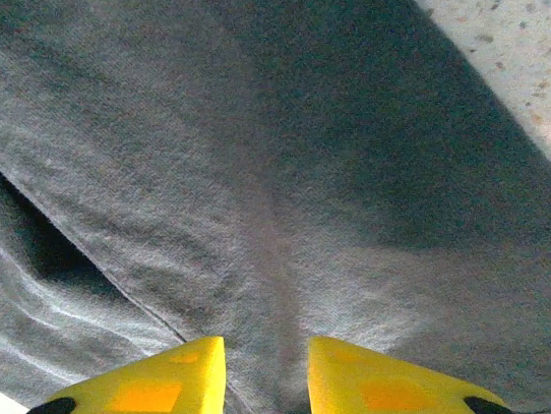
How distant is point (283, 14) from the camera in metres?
0.09

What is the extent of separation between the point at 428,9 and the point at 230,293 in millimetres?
99

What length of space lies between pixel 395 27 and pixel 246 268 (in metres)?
0.08

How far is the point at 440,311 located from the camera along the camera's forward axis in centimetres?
12.7

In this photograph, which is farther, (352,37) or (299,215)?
(299,215)

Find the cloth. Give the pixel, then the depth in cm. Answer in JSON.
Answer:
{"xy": [238, 164], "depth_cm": 11.7}

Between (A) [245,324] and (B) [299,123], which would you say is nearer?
(B) [299,123]

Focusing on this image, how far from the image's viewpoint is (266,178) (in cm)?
11.6

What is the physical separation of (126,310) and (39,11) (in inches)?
3.69

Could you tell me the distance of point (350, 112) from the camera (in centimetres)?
10.0

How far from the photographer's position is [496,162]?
10.0 centimetres

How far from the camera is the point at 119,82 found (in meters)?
0.11

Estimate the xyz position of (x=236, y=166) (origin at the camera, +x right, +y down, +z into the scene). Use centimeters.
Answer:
(-1.2, -1.2, 11.7)

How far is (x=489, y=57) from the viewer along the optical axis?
92 millimetres

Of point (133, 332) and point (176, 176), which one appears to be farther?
point (133, 332)

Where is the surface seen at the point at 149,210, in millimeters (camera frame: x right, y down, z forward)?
(-39, 1, 121)

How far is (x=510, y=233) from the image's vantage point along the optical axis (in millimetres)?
109

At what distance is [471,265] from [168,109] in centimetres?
9.8
